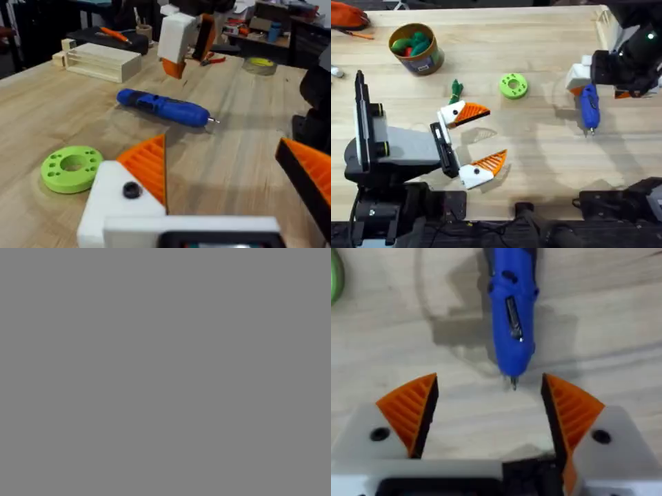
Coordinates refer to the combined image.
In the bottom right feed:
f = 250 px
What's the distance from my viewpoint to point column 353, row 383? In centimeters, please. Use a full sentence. In this image, the depth of point column 353, row 383 is roughly 32.9 centimeters.
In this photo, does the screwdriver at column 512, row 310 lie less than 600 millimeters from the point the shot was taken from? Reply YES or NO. YES
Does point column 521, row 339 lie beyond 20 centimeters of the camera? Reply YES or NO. YES
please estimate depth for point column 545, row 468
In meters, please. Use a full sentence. Relative to the camera, point column 545, row 468 sits at a depth of 0.401 meters.
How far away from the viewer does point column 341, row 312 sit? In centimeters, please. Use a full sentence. From the lens, point column 341, row 312 is about 28.8 centimeters away.
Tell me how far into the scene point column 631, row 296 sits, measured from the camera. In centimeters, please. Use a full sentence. The depth of point column 631, row 296 is 31.4 centimeters.
